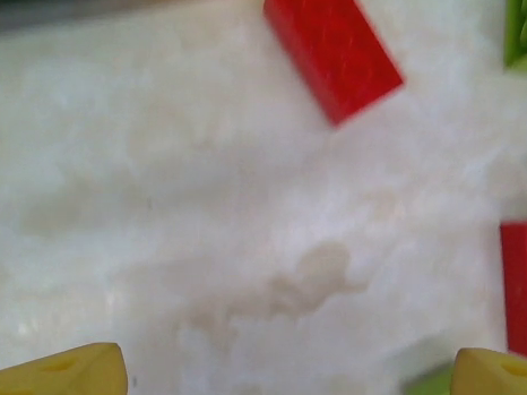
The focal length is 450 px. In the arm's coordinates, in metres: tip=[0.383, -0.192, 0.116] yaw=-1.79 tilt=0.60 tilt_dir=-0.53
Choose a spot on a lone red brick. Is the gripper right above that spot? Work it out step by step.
Lone red brick: pixel (333, 39)
Spot straight below the gripper: (240, 311)
Offset right in the picture ≈ 0.034 m
Offset up in the picture ≈ 0.114 m
Picture right, in the arm's axes = (cos(yaw), sin(yaw)) = (cos(-1.79), sin(-1.79)) = (-0.217, -0.976)
Picture up, in the arm's axes = (-sin(yaw), cos(yaw)) = (0.976, -0.217)
Move = offset right · picture right + offset up · picture up = 0.034 · (-0.217, -0.976) + 0.114 · (0.976, -0.217) = (0.104, -0.058) m
Target = tip + move = (0.383, -0.192) + (0.104, -0.058) = (0.487, -0.250) m
Distance to move = √(0.104² + (-0.058)²) = 0.119 m
Lined up (within 0.02 m)? 0.119 ≥ 0.02, so no
